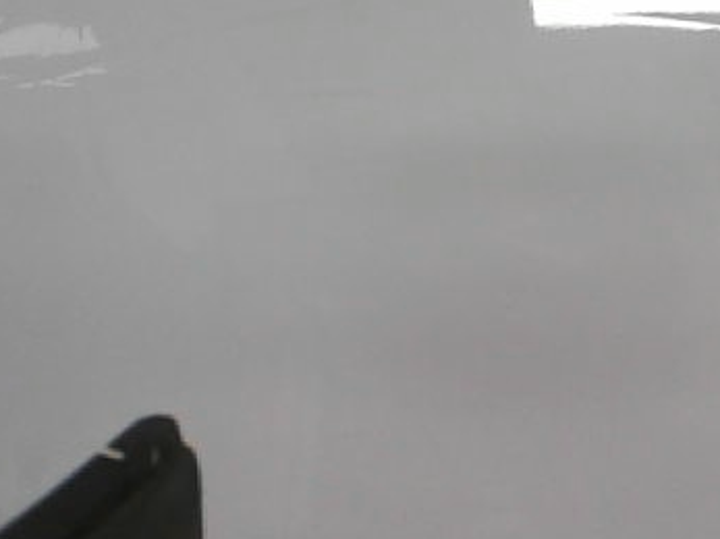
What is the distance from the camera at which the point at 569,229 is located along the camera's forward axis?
1.274 feet

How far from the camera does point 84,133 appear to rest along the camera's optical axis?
16.98 inches

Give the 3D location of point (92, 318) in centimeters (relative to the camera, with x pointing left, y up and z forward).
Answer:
(11.1, -2.0, 44.5)

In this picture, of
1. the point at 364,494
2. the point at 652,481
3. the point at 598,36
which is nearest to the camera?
the point at 598,36

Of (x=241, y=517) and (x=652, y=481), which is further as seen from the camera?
(x=241, y=517)

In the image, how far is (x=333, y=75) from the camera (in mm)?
401

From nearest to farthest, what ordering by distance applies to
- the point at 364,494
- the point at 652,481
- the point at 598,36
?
the point at 598,36
the point at 652,481
the point at 364,494

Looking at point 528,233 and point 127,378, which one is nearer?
point 528,233

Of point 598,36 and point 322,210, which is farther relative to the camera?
point 322,210

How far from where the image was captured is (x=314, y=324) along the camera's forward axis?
422 mm

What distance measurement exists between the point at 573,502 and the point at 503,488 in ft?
0.094

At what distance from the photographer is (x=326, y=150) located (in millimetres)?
407

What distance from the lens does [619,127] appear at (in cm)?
37.6

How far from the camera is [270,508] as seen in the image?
44.3 cm

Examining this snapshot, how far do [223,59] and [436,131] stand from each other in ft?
0.298

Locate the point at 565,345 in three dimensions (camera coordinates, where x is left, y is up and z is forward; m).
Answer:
(-0.080, -0.030, 0.398)

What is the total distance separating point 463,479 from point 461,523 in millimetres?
19

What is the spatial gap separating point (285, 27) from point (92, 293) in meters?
0.139

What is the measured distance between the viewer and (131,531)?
0.327 feet

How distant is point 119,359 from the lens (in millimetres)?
446

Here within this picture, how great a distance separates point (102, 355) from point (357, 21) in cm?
17.7

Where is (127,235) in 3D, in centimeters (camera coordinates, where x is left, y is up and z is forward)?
(9.5, 1.5, 43.5)

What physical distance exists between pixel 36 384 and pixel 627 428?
0.249m
